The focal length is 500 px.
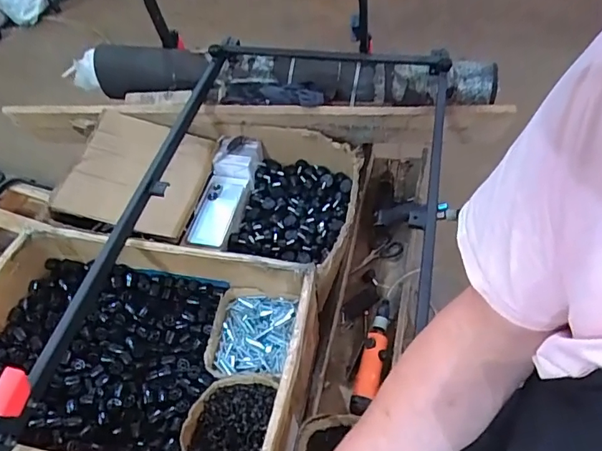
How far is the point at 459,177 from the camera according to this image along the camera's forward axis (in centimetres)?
110.3

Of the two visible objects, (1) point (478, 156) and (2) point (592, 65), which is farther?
(1) point (478, 156)

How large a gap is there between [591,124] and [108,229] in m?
0.876

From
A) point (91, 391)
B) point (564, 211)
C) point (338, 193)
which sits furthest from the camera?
point (338, 193)

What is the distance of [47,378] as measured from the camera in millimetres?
773

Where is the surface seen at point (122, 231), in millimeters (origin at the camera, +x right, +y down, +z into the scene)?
(-317, 10, 879)

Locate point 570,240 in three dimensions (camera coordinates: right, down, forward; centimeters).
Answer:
(15.8, 0.9, 29.2)

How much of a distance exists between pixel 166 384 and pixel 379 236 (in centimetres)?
51.2

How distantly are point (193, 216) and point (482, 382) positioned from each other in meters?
0.678

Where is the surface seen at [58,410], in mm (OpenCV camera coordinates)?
(-372, 283, 759)

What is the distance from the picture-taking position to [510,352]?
1.376 feet

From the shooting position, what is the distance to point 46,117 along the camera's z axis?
1.159 metres

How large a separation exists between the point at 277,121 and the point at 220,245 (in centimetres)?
28.9

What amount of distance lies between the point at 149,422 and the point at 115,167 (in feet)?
1.678

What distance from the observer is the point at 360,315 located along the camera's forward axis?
3.133ft

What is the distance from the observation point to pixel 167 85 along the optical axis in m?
1.222

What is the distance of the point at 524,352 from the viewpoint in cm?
41.3

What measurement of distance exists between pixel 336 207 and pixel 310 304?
312 millimetres

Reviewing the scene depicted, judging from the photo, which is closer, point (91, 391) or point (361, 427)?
point (361, 427)

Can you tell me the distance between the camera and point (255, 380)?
2.491 feet

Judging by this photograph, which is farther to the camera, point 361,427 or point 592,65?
point 361,427

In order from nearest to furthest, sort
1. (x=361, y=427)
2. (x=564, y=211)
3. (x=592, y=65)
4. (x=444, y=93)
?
(x=592, y=65)
(x=564, y=211)
(x=361, y=427)
(x=444, y=93)

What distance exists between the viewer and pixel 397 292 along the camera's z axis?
94.0cm
